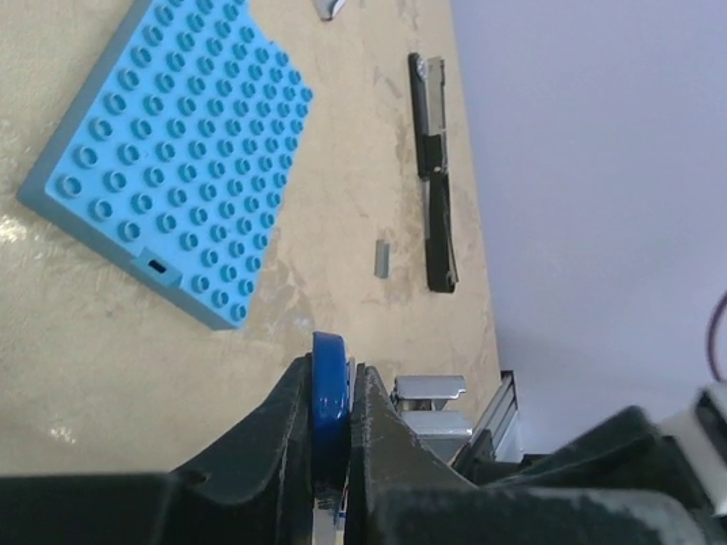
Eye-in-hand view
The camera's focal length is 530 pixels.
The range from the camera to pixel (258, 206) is 31.8 centimetres.
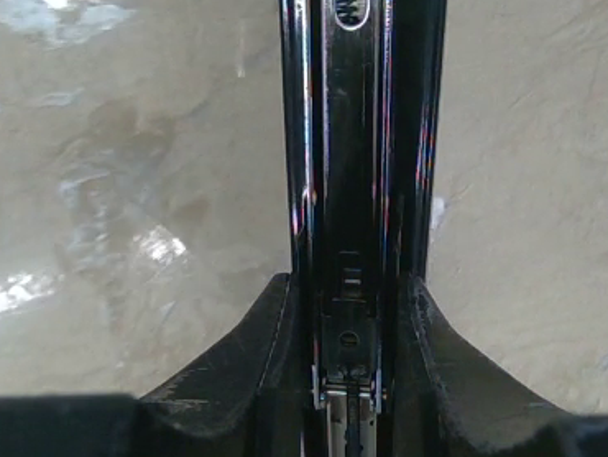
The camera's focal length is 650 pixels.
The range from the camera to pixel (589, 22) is 20.7 centimetres.
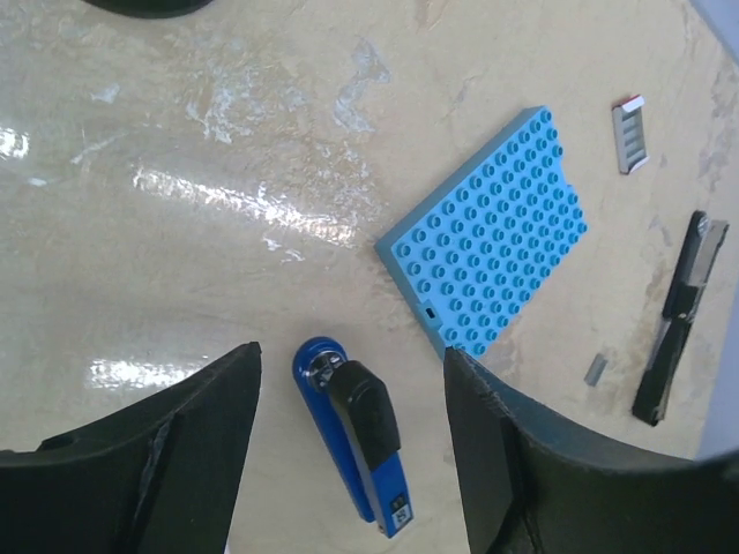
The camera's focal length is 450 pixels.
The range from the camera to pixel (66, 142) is 20.4 centimetres.
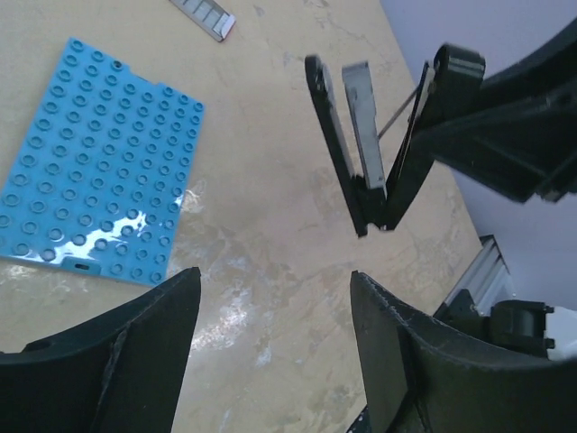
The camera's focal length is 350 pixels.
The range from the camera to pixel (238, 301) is 36.2 centimetres.
